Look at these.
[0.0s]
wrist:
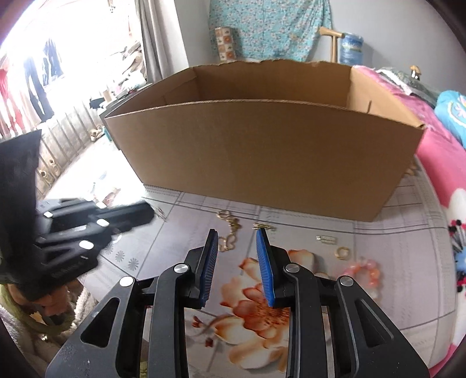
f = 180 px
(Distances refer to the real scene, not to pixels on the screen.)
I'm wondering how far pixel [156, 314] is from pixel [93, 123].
270.2 cm
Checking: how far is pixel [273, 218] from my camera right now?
17.4 cm
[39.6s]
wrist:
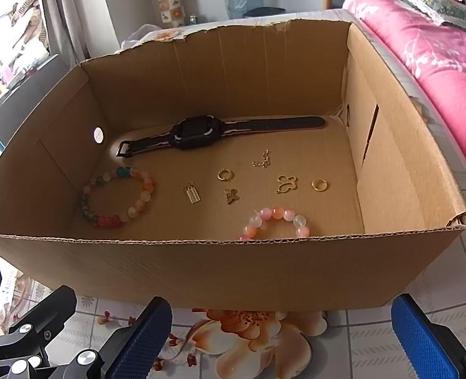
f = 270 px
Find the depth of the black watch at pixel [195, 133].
28.3 cm
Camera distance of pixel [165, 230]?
23.1 cm
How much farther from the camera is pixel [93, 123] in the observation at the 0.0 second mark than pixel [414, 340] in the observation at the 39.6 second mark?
162.4 cm
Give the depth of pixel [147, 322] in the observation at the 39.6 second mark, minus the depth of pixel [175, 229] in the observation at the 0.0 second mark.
-9.6 cm
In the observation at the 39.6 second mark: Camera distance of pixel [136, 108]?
31.0 cm
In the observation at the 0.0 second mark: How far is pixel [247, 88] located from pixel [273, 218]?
24.2 cm
